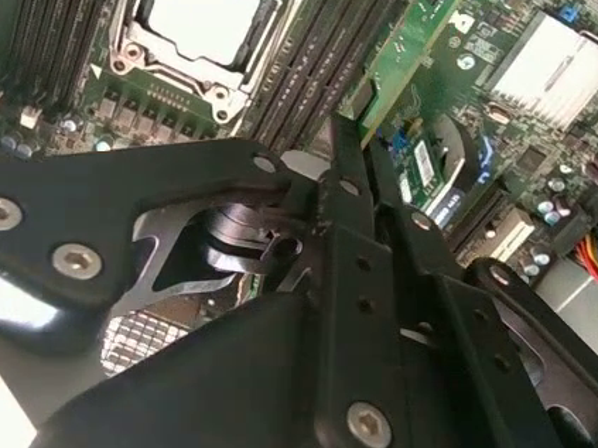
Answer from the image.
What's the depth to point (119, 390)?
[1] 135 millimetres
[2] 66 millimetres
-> [2] 66 millimetres
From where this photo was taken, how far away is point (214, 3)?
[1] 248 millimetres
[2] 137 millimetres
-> [1] 248 millimetres
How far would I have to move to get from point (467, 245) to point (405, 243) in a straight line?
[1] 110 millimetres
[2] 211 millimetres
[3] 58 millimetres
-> [2] 211 millimetres
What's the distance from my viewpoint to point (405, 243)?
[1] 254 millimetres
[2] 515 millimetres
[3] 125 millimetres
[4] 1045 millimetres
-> [3] 125 millimetres
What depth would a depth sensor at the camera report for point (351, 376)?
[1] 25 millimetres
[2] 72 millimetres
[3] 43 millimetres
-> [2] 72 millimetres
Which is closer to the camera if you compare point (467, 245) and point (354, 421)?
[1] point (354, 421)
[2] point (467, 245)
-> [1] point (354, 421)
